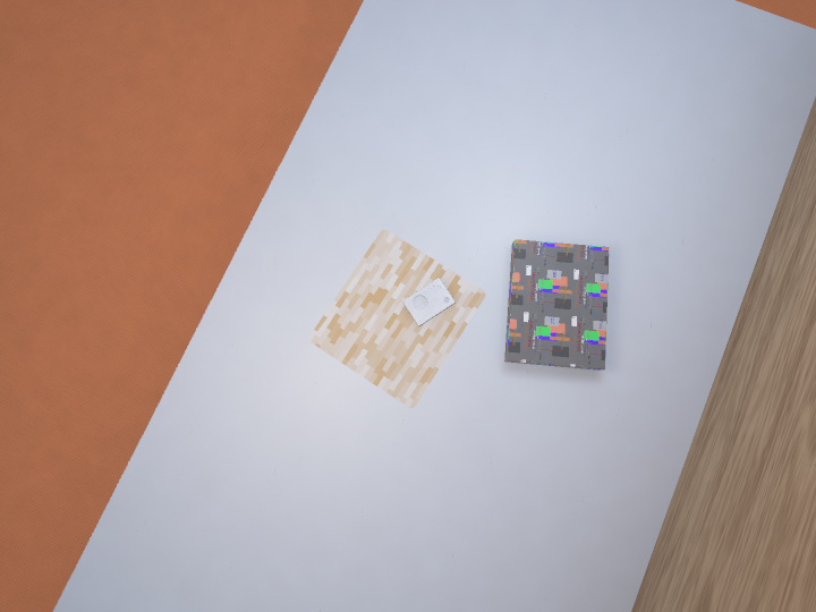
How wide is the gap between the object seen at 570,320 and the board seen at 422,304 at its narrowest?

10.3 centimetres

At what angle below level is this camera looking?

81 degrees

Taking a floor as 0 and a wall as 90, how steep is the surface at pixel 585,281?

0 degrees

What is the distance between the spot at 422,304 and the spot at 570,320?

28.4 centimetres

